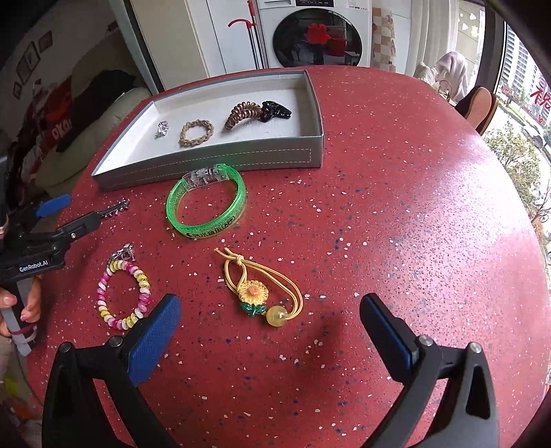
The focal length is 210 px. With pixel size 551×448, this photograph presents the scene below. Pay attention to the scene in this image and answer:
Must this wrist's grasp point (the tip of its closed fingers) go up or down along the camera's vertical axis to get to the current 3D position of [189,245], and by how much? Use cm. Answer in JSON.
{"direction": "up", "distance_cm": 2.8}

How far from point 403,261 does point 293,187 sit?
110mm

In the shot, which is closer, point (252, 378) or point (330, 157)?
point (252, 378)

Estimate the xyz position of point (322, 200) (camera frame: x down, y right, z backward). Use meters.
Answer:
(-0.029, 0.043, -0.171)

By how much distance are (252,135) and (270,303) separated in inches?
7.16

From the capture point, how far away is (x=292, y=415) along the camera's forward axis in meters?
0.096

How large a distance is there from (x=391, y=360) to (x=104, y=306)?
8.54 inches

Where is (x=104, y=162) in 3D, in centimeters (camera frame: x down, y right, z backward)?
(-10.4, -23.6, -22.0)

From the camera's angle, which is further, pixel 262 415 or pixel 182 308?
pixel 182 308

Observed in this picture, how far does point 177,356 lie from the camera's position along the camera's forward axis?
0.123 m

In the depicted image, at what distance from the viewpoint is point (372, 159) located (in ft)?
0.619

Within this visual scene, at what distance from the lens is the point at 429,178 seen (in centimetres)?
16.8

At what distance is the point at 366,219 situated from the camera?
156 mm

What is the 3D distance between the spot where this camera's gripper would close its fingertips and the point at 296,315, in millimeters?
21

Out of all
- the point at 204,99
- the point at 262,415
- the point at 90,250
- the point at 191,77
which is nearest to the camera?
the point at 262,415

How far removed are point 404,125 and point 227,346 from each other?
32.0cm

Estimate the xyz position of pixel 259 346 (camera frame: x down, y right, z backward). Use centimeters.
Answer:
(7.1, -0.7, -12.2)

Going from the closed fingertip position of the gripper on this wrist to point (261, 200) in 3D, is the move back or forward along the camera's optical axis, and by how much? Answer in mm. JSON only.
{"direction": "forward", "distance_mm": 50}

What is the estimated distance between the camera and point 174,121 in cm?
28.8

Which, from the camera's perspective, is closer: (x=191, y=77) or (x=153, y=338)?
(x=153, y=338)

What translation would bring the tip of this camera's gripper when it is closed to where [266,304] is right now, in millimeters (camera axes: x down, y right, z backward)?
(9, -4, -7)

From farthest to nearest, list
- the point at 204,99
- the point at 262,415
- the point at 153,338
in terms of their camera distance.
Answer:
1. the point at 204,99
2. the point at 262,415
3. the point at 153,338

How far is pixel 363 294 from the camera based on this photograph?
12.9 centimetres

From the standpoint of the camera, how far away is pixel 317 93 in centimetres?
27.5

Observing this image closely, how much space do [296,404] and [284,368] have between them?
2.7 centimetres

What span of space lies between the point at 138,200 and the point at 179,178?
56 mm

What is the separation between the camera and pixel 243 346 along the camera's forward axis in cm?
12.4
